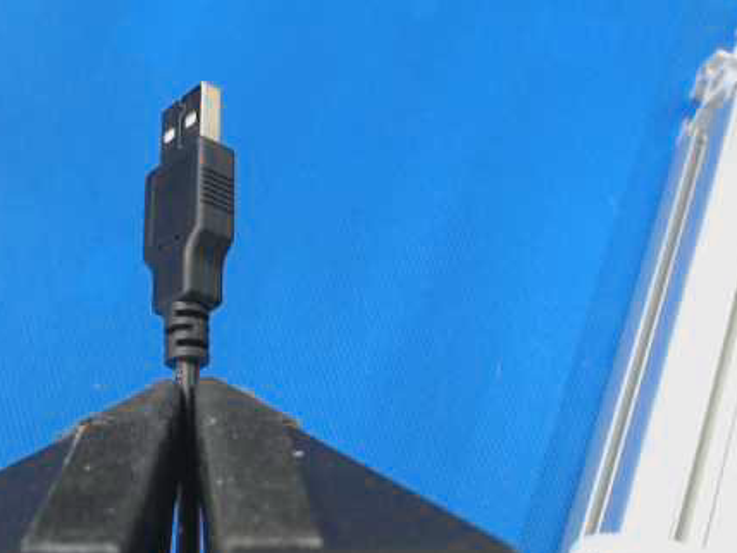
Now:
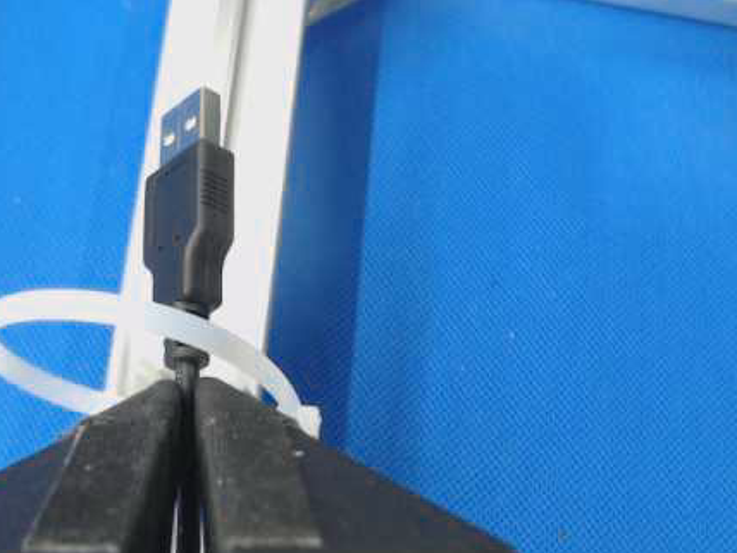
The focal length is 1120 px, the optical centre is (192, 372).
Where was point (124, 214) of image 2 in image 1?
[591, 409]
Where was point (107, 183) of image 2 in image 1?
[579, 375]
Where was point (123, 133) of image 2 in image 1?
[598, 330]
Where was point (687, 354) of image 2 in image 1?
out of view
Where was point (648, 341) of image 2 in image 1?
out of view
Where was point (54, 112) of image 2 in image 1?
[541, 296]
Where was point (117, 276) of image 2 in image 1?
[577, 466]
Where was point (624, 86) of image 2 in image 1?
out of view
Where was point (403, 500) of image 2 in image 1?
on the gripper
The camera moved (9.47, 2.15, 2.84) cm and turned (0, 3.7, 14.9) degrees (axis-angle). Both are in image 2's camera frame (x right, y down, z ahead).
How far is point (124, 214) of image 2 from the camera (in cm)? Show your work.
Same point in image 1: (591, 409)
Lens distortion: small
With the camera's turn undone = (591, 409) rotated by (0, -3.7, -14.9) degrees = (508, 316)
Shift in x = 508 - 124 = 384 px
Pixels from centre = 508 - 192 = 316 px
Depth = (focal length × move right - pixels from centre × move ahead) / shift = (1120 × 9.47 - 316 × 2.84) / 384 = (10606.4 - 897.44) / 384 = 9708.96 / 384 = 25.3 cm
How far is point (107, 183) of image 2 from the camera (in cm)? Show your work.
Same point in image 1: (579, 375)
Lens distortion: small
With the camera's turn undone = (579, 375) rotated by (0, -3.7, -14.9) degrees = (489, 287)
Shift in x = 489 - 107 = 382 px
Pixels from centre = 489 - 192 = 297 px
Depth = (focal length × move right - pixels from centre × move ahead) / shift = (1120 × 9.47 - 297 × 2.84) / 382 = (10606.4 - 843.48) / 382 = 9762.92 / 382 = 25.6 cm
